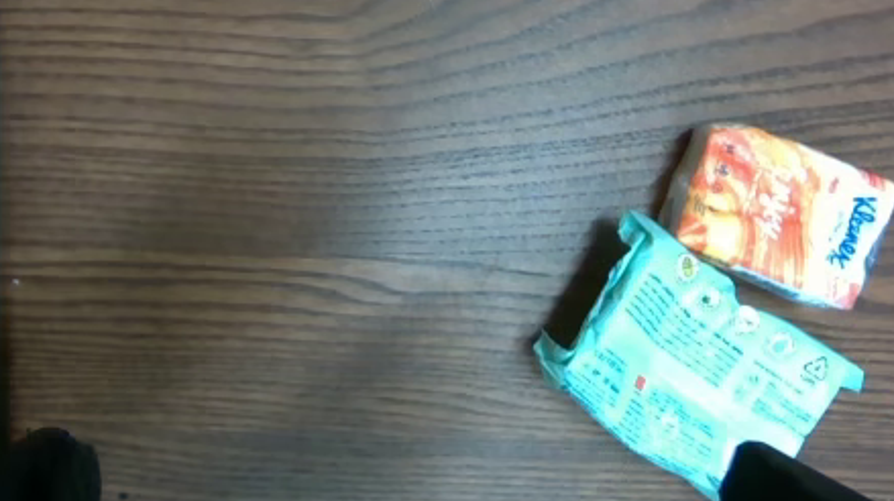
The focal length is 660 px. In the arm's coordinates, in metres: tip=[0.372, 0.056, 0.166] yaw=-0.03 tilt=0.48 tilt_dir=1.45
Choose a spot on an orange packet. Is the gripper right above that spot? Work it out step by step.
Orange packet: at (774, 206)
Going straight down, the gripper lands at: (380, 331)
Offset right in the image ≈ 0.148 m
Offset up in the image ≈ 0.050 m
Image right, in the arm's axes = (cos(yaw), sin(yaw)) = (cos(-0.03), sin(-0.03)) = (1.000, -0.030)
Image up, in the arm's axes = (-sin(yaw), cos(yaw)) = (0.030, 1.000)
Move = offset right * image right + offset up * image up = 0.148 * (1.000, -0.030) + 0.050 * (0.030, 1.000) = (0.149, 0.046) m
Target = tip + move = (0.372, 0.056) + (0.149, 0.046) = (0.521, 0.102) m
Distance to move = sqrt(0.149^2 + 0.046^2) = 0.156 m
Lined up (within 0.02 m)? 0.156 >= 0.02, so no
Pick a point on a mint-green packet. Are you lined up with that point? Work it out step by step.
Mint-green packet: at (693, 373)
Going straight down, the gripper lands at: (380, 331)
Offset right in the image ≈ 0.118 m
Offset up in the image ≈ -0.012 m
Image right, in the arm's axes = (cos(yaw), sin(yaw)) = (cos(-0.03), sin(-0.03)) = (1.000, -0.030)
Image up, in the arm's axes = (-sin(yaw), cos(yaw)) = (0.030, 1.000)
Move = offset right * image right + offset up * image up = 0.118 * (1.000, -0.030) + (-0.012) * (0.030, 1.000) = (0.118, -0.016) m
Target = tip + move = (0.372, 0.056) + (0.118, -0.016) = (0.490, 0.040) m
Distance to move = sqrt(0.118^2 + (-0.016)^2) = 0.119 m
Lined up (within 0.02 m)? 0.119 >= 0.02, so no
